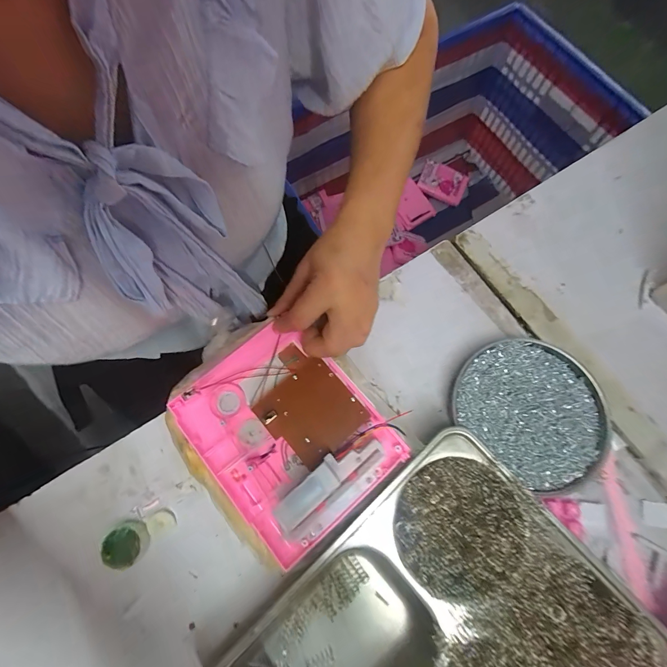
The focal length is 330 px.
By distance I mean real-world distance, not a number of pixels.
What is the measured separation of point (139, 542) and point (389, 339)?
0.29 meters

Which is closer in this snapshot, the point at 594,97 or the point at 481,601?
the point at 481,601

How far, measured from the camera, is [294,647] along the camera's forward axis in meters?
0.26

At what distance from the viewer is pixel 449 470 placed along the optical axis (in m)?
0.26

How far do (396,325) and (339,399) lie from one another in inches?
4.38

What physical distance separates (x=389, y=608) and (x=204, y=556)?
161mm

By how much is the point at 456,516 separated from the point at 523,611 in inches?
2.65

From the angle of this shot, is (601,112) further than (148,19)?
Yes

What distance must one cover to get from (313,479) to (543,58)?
120.6cm

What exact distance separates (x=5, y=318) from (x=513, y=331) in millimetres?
408

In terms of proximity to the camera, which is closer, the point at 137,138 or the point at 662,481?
the point at 137,138

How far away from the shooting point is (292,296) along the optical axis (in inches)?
11.94

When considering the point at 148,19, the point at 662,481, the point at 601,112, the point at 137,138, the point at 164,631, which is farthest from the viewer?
the point at 601,112

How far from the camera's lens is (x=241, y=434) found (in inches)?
11.17

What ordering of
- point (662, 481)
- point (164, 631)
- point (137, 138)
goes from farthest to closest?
point (662, 481), point (164, 631), point (137, 138)

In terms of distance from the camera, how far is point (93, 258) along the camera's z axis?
207mm

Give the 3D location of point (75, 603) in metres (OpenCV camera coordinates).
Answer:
(-0.214, 0.224, 0.270)

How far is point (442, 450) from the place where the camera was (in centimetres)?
27.1

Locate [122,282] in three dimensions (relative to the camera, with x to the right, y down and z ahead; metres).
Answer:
(-0.141, -0.034, 0.220)

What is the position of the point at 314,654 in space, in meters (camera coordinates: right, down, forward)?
(-0.015, 0.256, 0.260)

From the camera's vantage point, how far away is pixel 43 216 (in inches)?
6.79

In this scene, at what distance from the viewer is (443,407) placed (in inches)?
12.70

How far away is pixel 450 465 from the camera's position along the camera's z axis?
26.6cm
